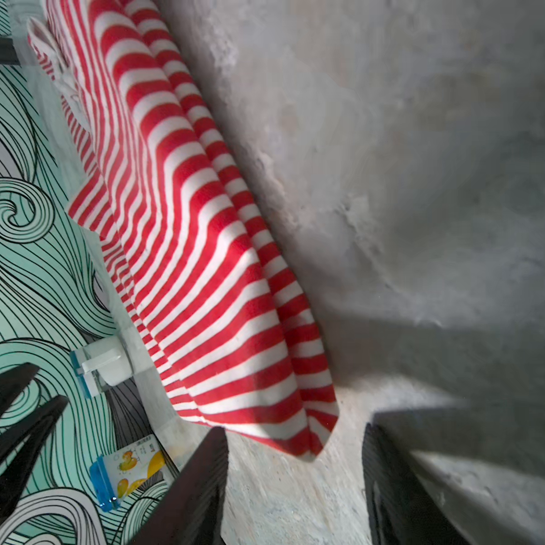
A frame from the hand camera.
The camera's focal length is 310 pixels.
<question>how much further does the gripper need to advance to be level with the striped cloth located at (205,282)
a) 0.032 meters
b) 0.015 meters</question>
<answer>a) 0.032 meters</answer>
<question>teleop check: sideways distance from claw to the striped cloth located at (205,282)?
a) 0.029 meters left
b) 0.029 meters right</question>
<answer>a) 0.029 meters left</answer>
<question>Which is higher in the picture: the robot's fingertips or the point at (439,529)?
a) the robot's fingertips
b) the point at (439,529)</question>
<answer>a) the robot's fingertips</answer>
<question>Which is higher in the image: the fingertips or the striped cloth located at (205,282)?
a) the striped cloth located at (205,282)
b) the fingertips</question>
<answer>a) the striped cloth located at (205,282)</answer>
